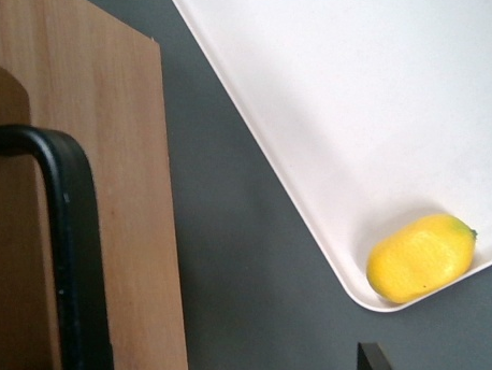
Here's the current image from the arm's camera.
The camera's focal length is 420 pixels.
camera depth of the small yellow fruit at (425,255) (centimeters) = 29.3
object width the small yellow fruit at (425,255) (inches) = 1.9
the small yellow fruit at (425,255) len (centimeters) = 8.1
